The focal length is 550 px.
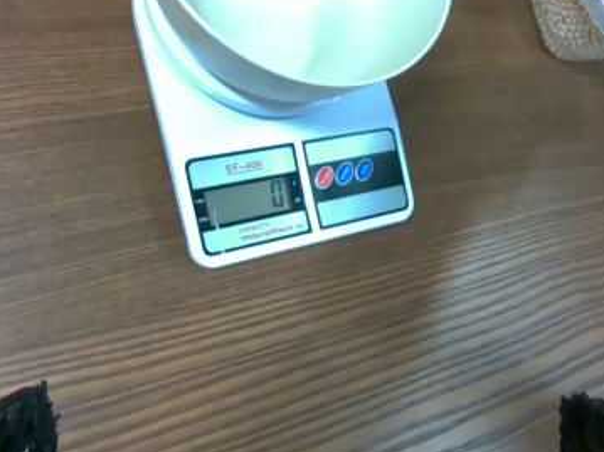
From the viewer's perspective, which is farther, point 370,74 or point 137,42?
point 137,42

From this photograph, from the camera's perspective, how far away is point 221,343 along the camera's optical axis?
0.316 m

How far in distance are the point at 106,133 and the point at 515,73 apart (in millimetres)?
320

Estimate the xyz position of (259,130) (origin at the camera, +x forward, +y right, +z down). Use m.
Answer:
(0.322, -0.024, -0.056)

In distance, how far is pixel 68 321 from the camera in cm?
28.9

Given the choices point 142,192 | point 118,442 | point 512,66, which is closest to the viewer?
point 118,442

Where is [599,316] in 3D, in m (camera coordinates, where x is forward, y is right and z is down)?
(0.426, 0.238, 0.073)

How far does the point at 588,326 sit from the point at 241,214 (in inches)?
11.52

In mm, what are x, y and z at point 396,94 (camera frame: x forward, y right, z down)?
(391, 68, -94)

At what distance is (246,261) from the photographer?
1.080 ft

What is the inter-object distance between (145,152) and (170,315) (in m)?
0.095

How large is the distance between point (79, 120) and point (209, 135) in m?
0.073

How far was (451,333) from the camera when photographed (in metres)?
0.373

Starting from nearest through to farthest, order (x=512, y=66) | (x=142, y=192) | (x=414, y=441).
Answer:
(x=142, y=192) < (x=414, y=441) < (x=512, y=66)

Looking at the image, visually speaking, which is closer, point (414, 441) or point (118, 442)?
point (118, 442)

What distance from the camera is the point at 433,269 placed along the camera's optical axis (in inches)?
14.82

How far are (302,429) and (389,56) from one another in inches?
8.67

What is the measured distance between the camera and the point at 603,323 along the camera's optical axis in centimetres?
42.6

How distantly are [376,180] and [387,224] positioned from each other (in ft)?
0.114

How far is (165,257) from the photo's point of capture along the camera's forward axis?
31.3 centimetres

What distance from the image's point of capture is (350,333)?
0.346 metres

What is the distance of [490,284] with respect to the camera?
392 mm
